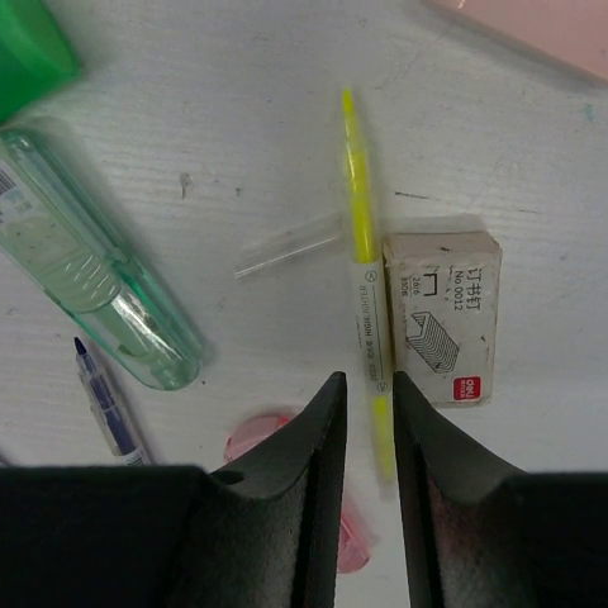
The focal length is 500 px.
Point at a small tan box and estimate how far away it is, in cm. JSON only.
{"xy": [443, 316], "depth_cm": 14.3}
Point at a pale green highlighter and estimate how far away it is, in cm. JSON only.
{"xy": [80, 272], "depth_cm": 13.5}
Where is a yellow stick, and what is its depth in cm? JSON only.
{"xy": [362, 253], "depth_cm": 14.2}
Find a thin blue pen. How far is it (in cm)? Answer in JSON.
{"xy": [108, 399], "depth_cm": 16.5}
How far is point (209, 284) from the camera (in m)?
0.152
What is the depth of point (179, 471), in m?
0.039
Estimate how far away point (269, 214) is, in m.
0.143
